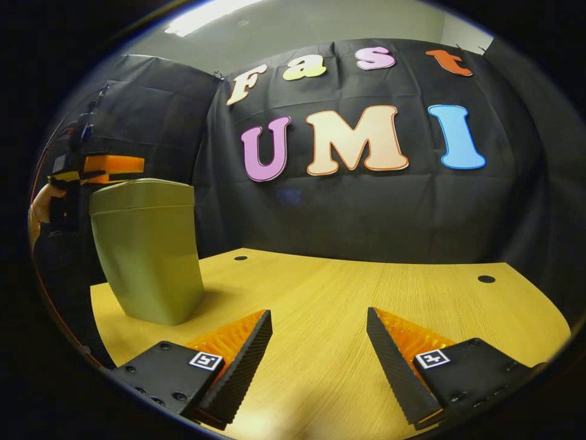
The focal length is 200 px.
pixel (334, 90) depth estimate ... 24.0 inches
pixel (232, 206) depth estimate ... 39.4 inches
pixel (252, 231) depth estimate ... 36.9 inches
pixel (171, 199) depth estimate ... 11.8 inches
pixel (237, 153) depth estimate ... 36.8 inches
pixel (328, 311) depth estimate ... 13.3 inches
